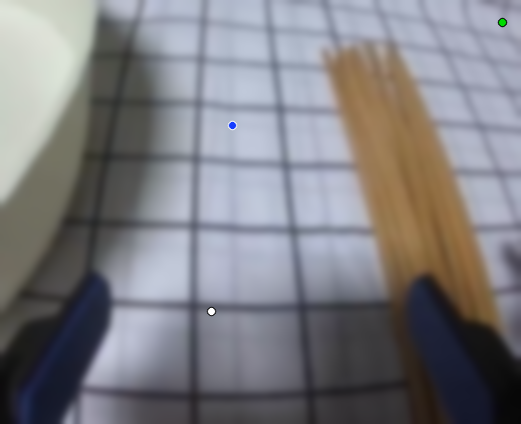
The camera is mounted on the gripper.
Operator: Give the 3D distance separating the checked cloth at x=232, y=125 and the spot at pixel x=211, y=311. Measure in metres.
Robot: Roughly 0.11 m.
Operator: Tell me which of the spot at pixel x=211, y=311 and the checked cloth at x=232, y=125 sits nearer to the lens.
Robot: The spot at pixel x=211, y=311.
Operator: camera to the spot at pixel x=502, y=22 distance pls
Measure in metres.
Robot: Roughly 0.35 m.
